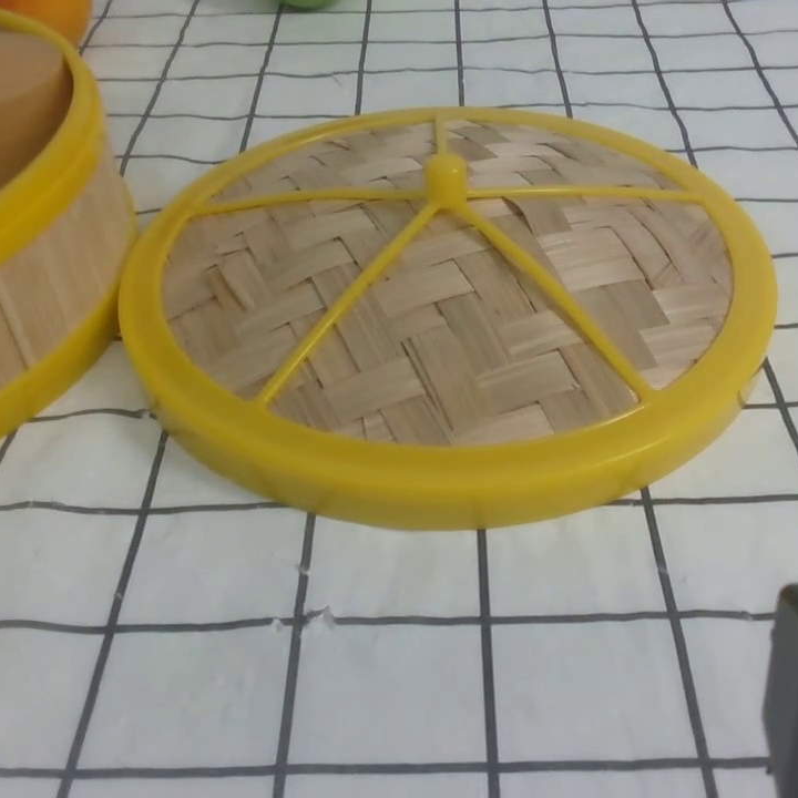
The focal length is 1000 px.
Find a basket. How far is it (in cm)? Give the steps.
Pixel: (449, 297)
Edges: (122, 318), (774, 318)
Span in pixels = 774 − 122 = 652 px
Real span ≈ 21.2 cm
Depth = focal length × real span / span in pixels = 1000 × 21.2 / 652 = 32.5 cm
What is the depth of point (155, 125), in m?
0.471
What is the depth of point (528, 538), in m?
0.283
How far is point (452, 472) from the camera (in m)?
0.278
